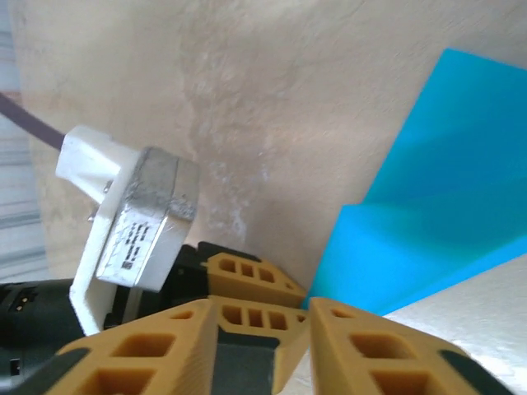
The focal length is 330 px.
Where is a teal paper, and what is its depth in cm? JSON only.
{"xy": [440, 218], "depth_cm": 12.9}
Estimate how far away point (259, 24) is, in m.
0.182
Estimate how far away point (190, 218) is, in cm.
10.9
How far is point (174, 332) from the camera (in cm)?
7.2
